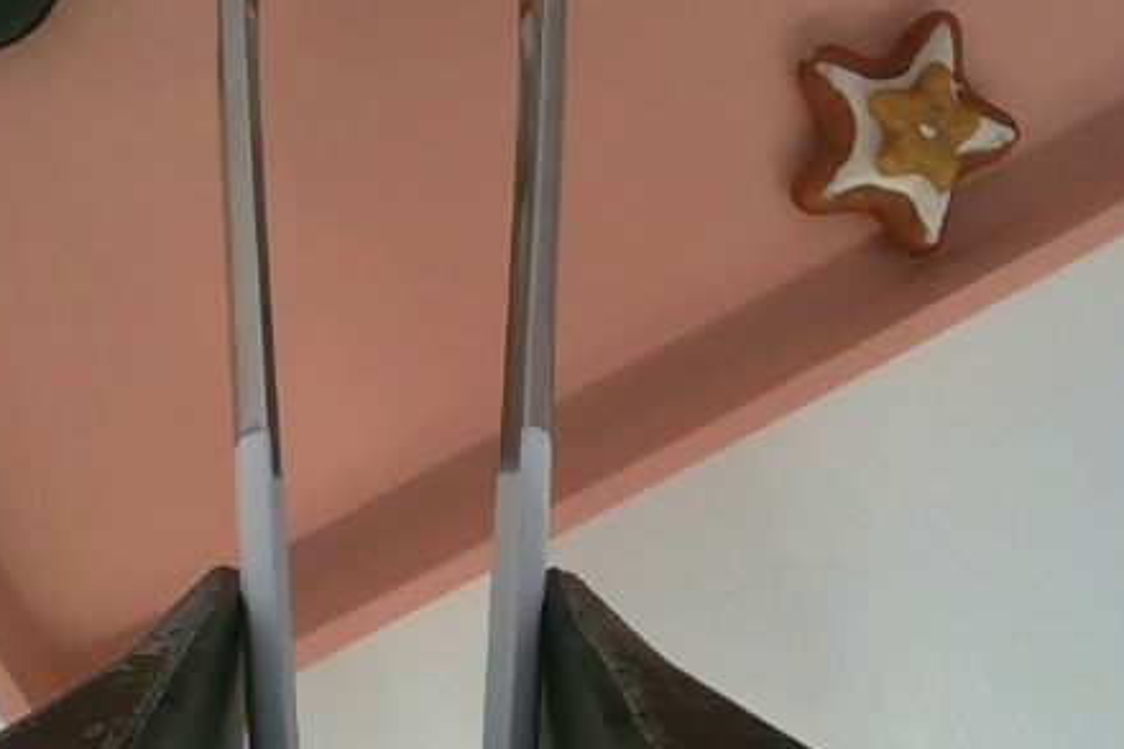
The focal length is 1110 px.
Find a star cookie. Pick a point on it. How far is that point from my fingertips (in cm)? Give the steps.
Where the fingertips would meet: at (395, 593), depth: about 14.9 cm
Star cookie: at (913, 134), depth: about 23.5 cm
Forward = object depth - fingertip depth = 23.5 - 14.9 = 8.6 cm
Right of the fingertips: about 11.0 cm
Down from the fingertips: about -8.9 cm
Total distance = sqrt(forward^2 + right^2 + down^2) = sqrt(8.6^2 + 11.0^2 + (-8.9)^2) = 16.6 cm
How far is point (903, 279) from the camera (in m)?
0.254
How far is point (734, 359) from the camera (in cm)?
25.6
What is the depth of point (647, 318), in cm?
25.9
